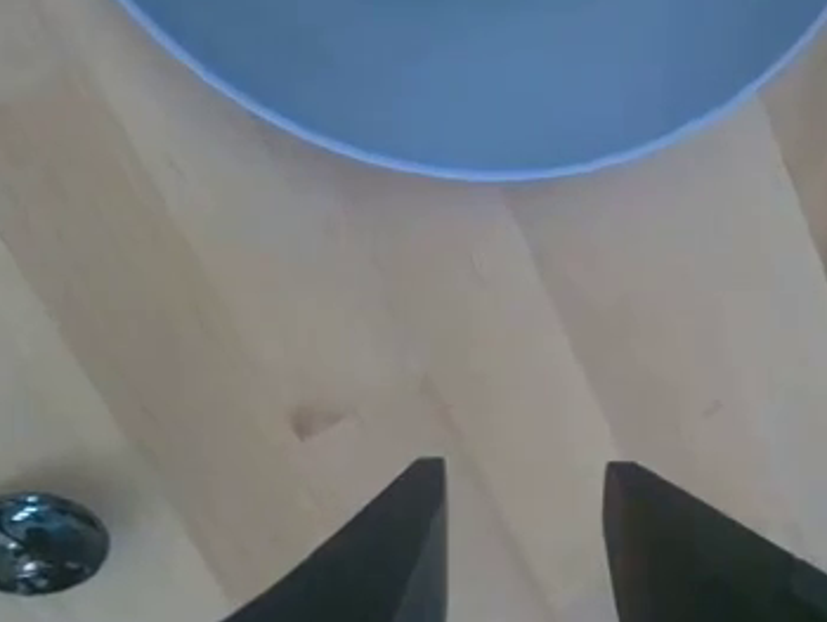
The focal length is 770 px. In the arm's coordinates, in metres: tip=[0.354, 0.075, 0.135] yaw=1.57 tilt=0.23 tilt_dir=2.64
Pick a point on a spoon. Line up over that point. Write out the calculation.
Spoon: at (22, 540)
Spot straight below the gripper: (449, 360)
Error right in the image ~ -0.136 m
Error up in the image ~ -0.054 m
Image right, in the arm's axes = (cos(yaw), sin(yaw)) = (cos(1.57), sin(1.57)) = (0.001, 1.000)
Image up, in the arm's axes = (-sin(yaw), cos(yaw)) = (-1.000, 0.001)
Move = error right * image right + error up * image up = -0.136 * (0.001, 1.000) + (-0.054) * (-1.000, 0.001) = (0.054, -0.136) m
Goal = tip + move = (0.354, 0.075) + (0.054, -0.136) = (0.408, -0.061) m
Distance to move = sqrt(0.054**2 + (-0.136)**2) = 0.146 m
Lined up already (within 0.02 m)? 0.146 >= 0.02, so no
